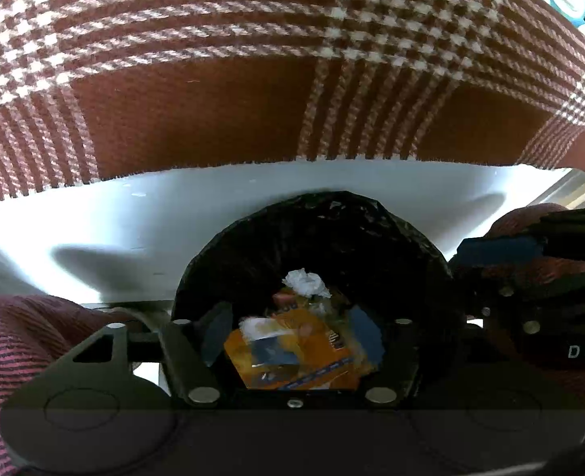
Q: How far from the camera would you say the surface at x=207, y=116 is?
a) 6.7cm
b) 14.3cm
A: b
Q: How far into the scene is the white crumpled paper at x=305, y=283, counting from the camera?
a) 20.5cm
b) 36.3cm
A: b
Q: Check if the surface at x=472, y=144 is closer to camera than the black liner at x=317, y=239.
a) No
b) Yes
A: b
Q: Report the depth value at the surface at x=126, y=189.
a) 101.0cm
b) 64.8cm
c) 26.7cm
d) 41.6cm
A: c
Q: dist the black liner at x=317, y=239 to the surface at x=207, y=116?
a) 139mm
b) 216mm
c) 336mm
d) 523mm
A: b
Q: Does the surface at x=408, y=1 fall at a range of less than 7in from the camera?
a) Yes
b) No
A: a
